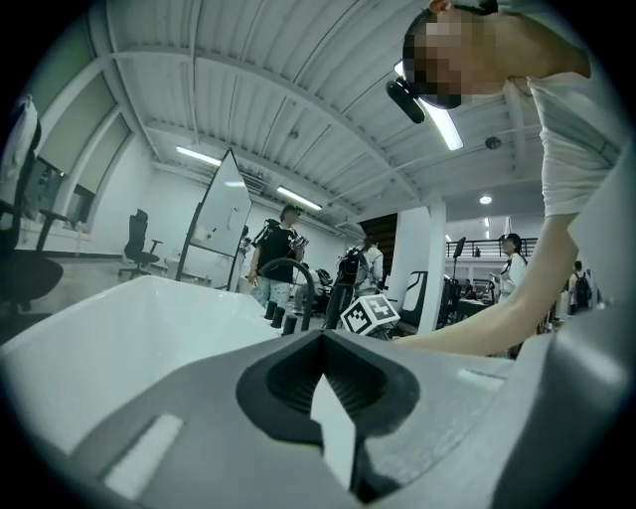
Please compute the straight-line distance between the arched black spout located at <310, 295> and the surface at <340, 177>. -> around 2.93 m
Determine whether the arched black spout located at <310, 295> is located at a distance greater than 1.1 m from the camera. (yes/no) -> no
Find the depth of the surface at <221, 229>. -> around 1.34 m
Estimate, in the real 3D scene, the distance from the surface at <241, 222> to the surface at <443, 218>. -> around 3.14 m
is the camera less than 0.8 m away from the surface at <212, 202>
(yes/no) -> no
